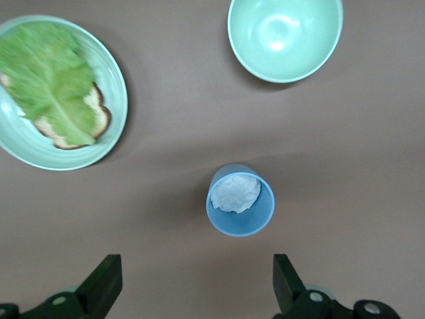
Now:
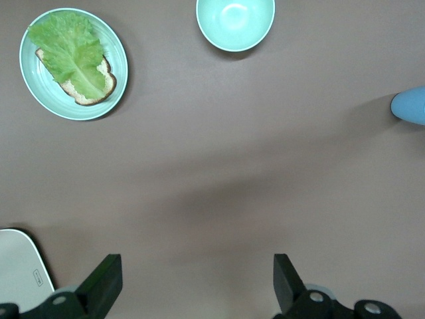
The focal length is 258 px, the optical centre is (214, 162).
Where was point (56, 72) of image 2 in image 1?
[27, 104]
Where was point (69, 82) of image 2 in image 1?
[45, 118]
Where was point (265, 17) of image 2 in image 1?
[323, 34]
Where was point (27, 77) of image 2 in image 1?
out of view
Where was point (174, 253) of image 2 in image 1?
out of view
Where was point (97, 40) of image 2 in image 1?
[84, 63]
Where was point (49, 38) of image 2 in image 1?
[16, 58]
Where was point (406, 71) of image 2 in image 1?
out of view
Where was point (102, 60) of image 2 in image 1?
[92, 89]
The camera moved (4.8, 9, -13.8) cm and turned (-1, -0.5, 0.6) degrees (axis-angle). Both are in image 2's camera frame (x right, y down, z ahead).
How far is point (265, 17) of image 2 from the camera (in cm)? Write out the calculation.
Same point in image 1: (323, 34)
Lens distortion: small
With the camera's turn undone = (323, 34) rotated by (1, 0.5, -0.6) degrees = (325, 27)
Disparity in x = 325 - 265 = 60 px
Pixels from centre = 325 - 214 = 111 px
Depth = (focal length × move right - pixels from centre × move ahead) / disparity = (258 × 4.8 - 111 × (-13.8)) / 60 = (1238.4 - (-1531.8)) / 60 = 2770.2 / 60 = 46.2 cm
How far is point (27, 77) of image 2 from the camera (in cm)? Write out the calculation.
Same point in image 1: out of view, so can't triangulate
Depth by eye ≈ 49.0 cm
